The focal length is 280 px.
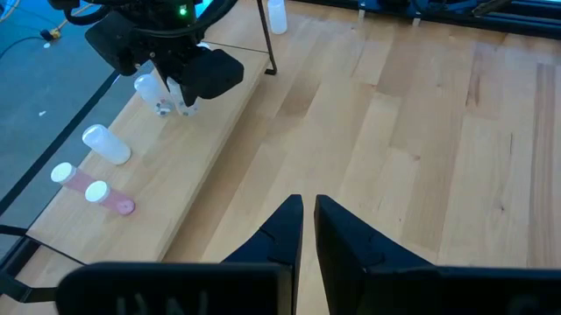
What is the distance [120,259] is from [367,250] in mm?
380

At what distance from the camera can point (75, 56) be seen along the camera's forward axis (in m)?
2.080

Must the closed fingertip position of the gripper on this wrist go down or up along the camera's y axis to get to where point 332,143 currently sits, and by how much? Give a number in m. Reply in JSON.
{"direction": "up", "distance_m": 0.044}

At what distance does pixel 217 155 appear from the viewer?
0.416 m

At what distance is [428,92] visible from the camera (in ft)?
1.543

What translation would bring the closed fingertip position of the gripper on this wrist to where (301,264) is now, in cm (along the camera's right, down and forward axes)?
(1.4, 11.6, 25.6)

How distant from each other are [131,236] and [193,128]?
175 mm

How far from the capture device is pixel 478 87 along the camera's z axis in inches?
18.19

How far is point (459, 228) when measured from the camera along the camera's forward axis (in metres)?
0.363

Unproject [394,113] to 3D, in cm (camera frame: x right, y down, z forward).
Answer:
(18.1, -7.6, 45.8)

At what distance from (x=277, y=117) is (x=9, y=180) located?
1.936 meters

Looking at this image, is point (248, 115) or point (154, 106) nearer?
point (154, 106)

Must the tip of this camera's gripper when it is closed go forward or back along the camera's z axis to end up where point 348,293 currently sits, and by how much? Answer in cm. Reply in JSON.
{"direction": "back", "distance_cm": 4.1}

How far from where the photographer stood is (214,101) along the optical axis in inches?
17.98

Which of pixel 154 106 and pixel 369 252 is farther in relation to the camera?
pixel 154 106

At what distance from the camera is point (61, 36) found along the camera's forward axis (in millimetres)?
2222

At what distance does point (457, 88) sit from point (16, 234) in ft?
2.259

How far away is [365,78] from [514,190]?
0.910ft

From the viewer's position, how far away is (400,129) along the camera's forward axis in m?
0.442

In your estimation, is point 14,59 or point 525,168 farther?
point 14,59

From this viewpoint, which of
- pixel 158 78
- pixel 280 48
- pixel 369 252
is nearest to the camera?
pixel 369 252

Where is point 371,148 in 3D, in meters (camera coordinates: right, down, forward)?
(0.135, -0.018, 0.433)

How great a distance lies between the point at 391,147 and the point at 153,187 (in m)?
0.352

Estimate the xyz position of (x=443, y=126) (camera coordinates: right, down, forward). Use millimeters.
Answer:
(248, -52, 436)

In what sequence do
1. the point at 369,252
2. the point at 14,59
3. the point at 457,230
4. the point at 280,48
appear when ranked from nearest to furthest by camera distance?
1. the point at 369,252
2. the point at 457,230
3. the point at 280,48
4. the point at 14,59

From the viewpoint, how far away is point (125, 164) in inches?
16.50

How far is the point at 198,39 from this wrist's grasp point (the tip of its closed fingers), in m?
0.290
